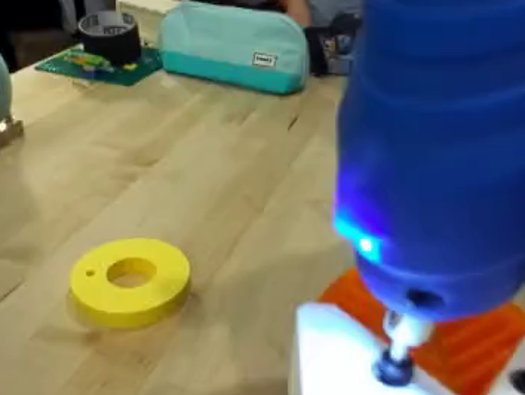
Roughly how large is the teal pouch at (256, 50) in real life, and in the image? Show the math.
Physical span ≈ 22.3 cm
Opposite edges: (161, 38), (308, 57)
Apparent span = √((308 − 161)² + (57 − 38)²) = 148 px
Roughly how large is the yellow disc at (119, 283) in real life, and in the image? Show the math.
Physical span ≈ 8.7 cm
Opposite edges: (70, 283), (189, 283)
Apparent span = 189 − 70 = 119 px
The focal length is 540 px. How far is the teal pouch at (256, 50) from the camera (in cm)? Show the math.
Distance = focal length × physical span ÷ apparent span = 540 × 22.3 ÷ 148 = 81.4 cm
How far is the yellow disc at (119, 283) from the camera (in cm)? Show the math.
Distance = focal length × physical span ÷ apparent span = 540 × 8.7 ÷ 119 = 39.5 cm
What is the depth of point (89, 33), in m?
0.770
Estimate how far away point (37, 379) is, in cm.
34.7
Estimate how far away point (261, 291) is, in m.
0.426
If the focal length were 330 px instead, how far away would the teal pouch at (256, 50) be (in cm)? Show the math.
Distance = focal length × physical span ÷ apparent span = 330 × 22.3 ÷ 148 = 49.7 cm
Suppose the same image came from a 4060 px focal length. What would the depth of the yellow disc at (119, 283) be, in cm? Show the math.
Distance = focal length × physical span ÷ apparent span = 4060 × 8.7 ÷ 119 = 296.8 cm
